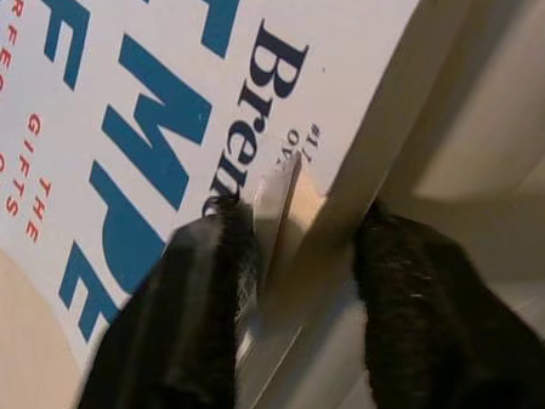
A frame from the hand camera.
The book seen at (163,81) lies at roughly 122 millimetres from the camera.
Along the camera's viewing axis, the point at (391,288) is 77 millimetres out.
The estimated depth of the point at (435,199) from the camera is 103 millimetres.
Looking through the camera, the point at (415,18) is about 74 millimetres away.
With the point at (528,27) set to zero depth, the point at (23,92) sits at 84 millimetres.
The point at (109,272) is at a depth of 147 millimetres.
